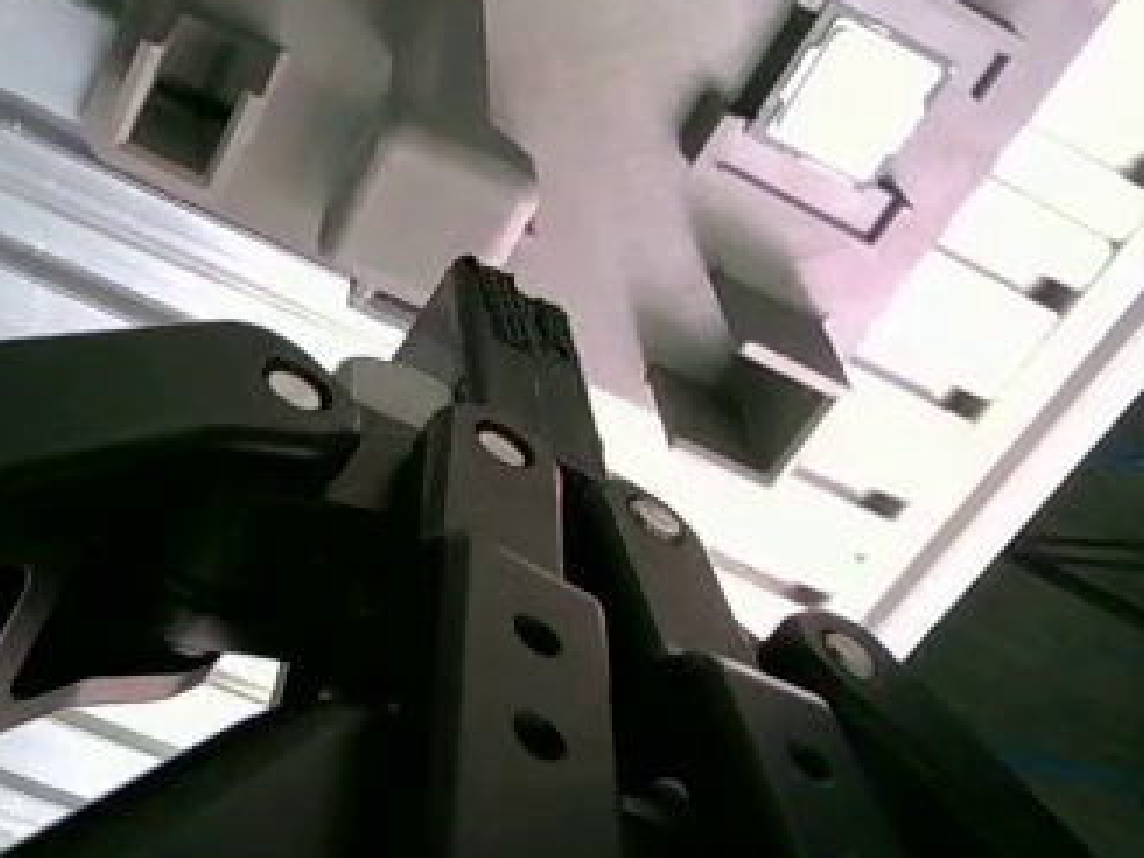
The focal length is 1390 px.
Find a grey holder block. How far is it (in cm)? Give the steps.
Pixel: (439, 190)
Edge pixels: (384, 108), (529, 160)
Size in pixels = sqrt((529 - 384)^2 + (160 - 108)^2) = 154 px
Physical size: about 2.5 cm
Depth = focal length * physical size / size in pixels = 1390 * 2.5 / 154 = 22.6 cm
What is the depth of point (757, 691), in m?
0.102
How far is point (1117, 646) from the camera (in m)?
1.519
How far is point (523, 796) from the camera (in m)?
0.080
